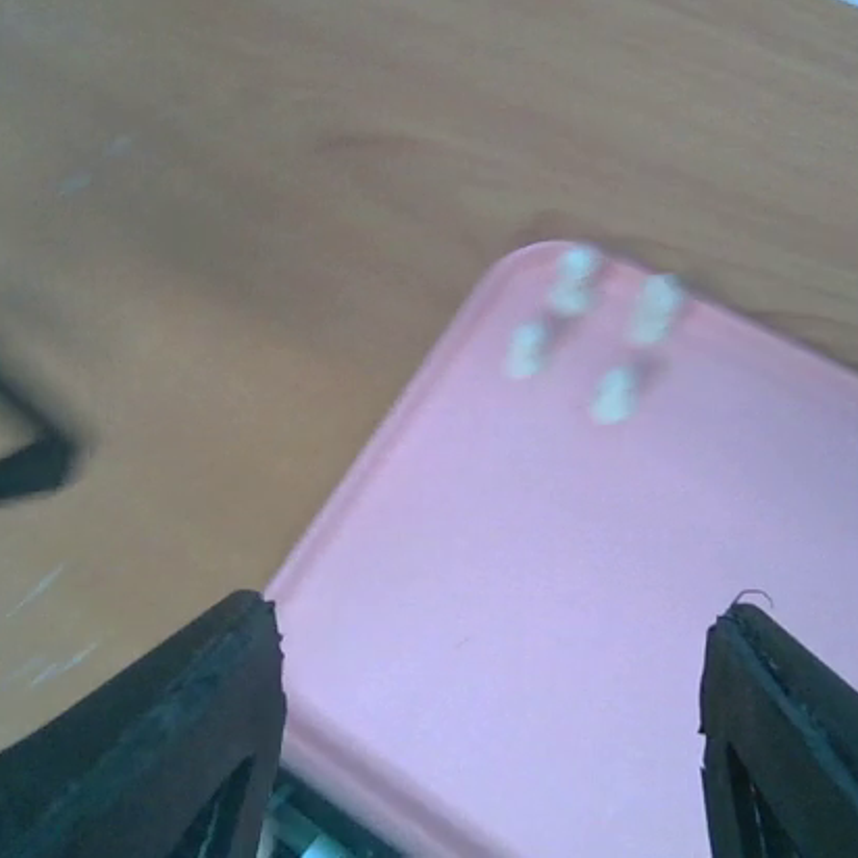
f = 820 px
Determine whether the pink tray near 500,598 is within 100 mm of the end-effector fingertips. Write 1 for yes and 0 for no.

0

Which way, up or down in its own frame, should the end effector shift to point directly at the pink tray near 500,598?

down

